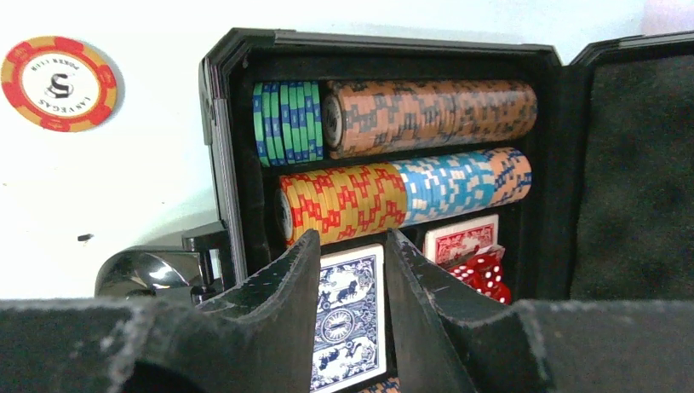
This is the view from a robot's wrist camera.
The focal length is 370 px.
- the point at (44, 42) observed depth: 6.1 in
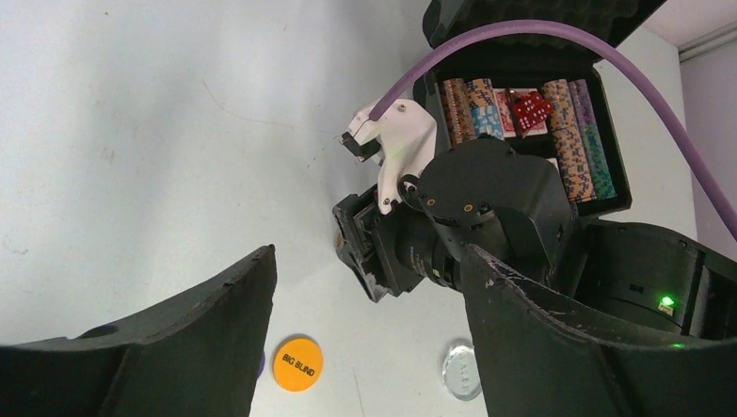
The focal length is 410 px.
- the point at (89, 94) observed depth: 13.1 in
